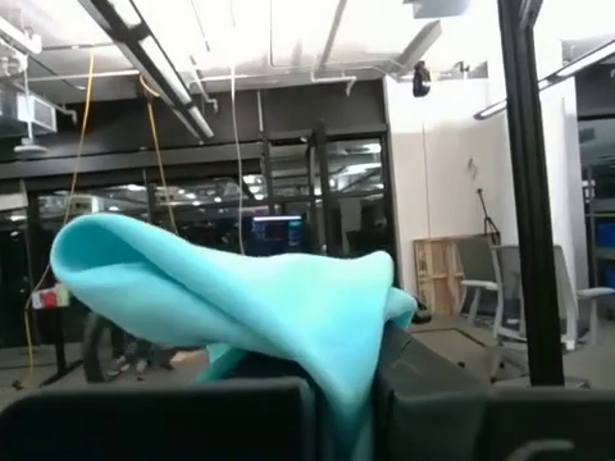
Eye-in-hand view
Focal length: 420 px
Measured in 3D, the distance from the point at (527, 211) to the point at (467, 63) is 15.7ft.
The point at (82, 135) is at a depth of 15.3ft.
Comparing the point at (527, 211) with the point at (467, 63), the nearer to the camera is the point at (527, 211).
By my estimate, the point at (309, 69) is 15.2ft from the camera.
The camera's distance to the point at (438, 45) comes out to 14.1ft.
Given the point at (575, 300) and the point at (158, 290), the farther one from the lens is the point at (575, 300).
